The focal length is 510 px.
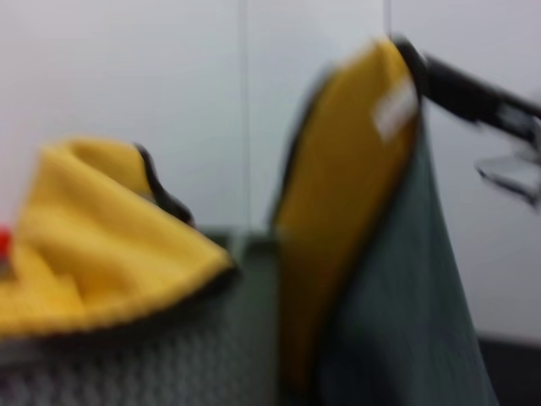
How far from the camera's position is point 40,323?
0.20 meters

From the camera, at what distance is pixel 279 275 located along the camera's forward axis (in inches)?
12.84

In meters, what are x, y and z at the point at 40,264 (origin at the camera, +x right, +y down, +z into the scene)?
(-0.119, 0.031, 0.275)

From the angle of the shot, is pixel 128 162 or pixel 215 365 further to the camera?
pixel 128 162

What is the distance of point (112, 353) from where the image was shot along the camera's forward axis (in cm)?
22.4

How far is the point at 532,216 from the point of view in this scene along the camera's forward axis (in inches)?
32.19

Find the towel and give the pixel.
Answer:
(406,313)

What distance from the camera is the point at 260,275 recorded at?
305 millimetres

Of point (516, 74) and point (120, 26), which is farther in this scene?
point (516, 74)

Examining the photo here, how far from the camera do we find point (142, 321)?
229 mm

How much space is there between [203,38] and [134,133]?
0.16 m

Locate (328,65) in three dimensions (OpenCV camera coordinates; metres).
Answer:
(0.100, -0.220, 0.812)

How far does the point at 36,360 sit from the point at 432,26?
34.80 inches

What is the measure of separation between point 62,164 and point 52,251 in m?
0.08

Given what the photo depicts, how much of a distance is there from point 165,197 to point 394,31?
2.286 ft

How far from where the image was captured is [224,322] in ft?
0.90

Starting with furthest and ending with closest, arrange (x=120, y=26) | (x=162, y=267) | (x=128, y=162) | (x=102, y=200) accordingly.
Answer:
1. (x=120, y=26)
2. (x=128, y=162)
3. (x=102, y=200)
4. (x=162, y=267)

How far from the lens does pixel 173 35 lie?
1.948 feet
